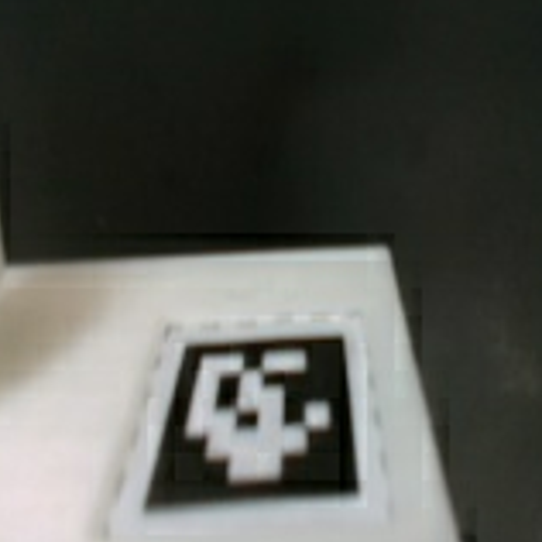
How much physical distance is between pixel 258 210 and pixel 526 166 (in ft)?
0.21

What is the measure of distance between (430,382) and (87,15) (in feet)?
0.31

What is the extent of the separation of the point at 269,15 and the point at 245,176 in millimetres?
22

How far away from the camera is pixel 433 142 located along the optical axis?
0.409ft

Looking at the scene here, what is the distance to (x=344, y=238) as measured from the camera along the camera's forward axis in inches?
5.16

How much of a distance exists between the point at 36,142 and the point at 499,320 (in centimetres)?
11.4

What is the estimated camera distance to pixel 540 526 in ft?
0.47

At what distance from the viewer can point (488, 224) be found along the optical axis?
12.8cm

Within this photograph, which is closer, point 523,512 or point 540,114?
point 540,114

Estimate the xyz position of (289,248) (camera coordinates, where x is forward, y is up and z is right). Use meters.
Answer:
(0.133, 0.003, 0.005)

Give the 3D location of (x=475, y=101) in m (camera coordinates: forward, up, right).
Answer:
(0.122, 0.022, 0.047)

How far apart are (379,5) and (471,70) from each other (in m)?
0.02

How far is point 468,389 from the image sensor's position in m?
0.14

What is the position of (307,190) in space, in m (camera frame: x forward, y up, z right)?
(0.129, 0.011, 0.009)

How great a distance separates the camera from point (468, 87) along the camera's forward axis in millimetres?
121

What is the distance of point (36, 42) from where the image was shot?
0.417ft

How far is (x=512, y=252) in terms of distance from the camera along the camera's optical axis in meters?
0.13

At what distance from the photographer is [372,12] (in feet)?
0.39
